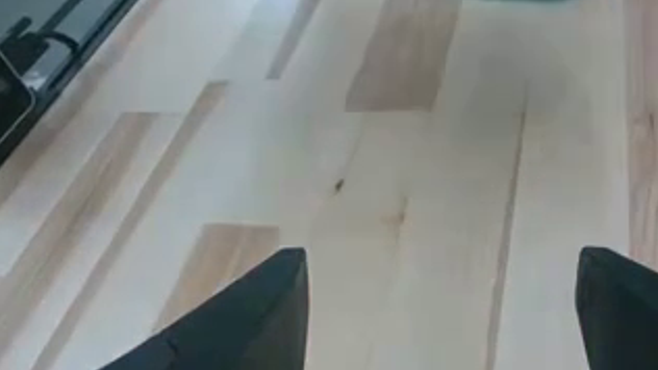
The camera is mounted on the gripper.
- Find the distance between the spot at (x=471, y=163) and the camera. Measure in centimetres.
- I'd say 29.0 cm.
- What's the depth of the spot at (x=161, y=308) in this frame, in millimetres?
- Depth: 279 mm.
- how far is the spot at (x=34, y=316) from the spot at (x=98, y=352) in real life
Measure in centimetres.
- About 4.2 cm, straight-line.
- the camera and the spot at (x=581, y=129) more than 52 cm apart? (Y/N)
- N
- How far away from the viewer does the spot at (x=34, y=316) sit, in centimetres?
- Roughly 29.3 cm.
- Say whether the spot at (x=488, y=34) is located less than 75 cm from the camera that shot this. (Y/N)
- Y
